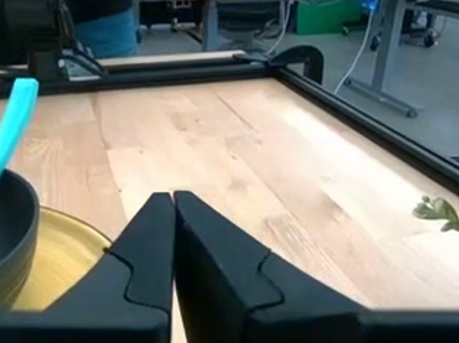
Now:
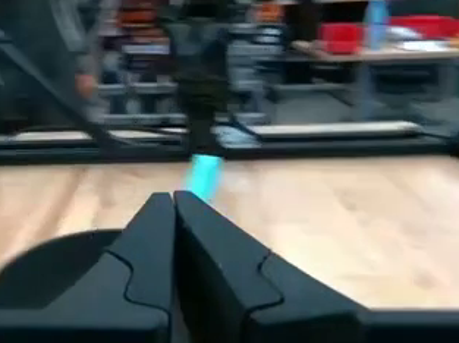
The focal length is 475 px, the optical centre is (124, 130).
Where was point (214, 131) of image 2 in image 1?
[60, 65]
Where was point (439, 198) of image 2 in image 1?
[257, 115]
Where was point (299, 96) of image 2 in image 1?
[158, 35]
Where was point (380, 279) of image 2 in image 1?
[201, 188]
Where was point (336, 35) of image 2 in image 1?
out of view
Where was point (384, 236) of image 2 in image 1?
[209, 151]
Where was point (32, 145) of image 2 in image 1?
out of view
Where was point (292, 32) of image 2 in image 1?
out of view
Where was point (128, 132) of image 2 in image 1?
out of view
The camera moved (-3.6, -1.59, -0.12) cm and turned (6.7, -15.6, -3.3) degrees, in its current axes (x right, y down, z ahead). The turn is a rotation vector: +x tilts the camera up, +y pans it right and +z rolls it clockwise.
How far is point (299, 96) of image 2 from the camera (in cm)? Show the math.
Same point in image 1: (158, 35)
Lens distortion: small
Corrected for the turn = (158, 35) rotated by (-6.7, 15.6, 3.3) degrees = (297, 94)
Parallax in x = 297 - 299 = -2 px, too small to triangulate
Depth by eye: about 361.5 cm
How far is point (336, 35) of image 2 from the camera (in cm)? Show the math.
Same point in image 1: out of view, so can't triangulate
Depth by eye: about 225.6 cm
